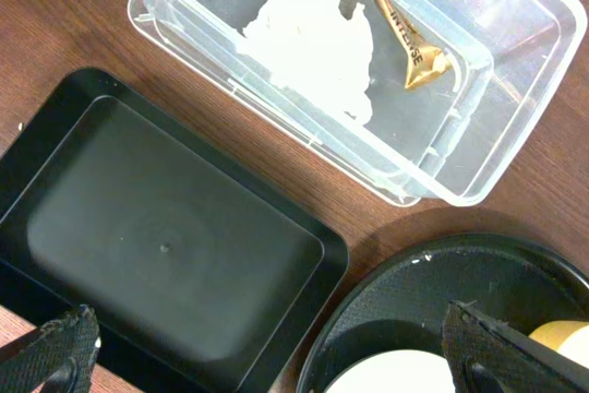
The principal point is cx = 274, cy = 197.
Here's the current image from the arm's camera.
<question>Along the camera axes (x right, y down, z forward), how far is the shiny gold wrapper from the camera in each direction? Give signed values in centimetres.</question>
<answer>(14.3, -12.5, 32.5)</answer>
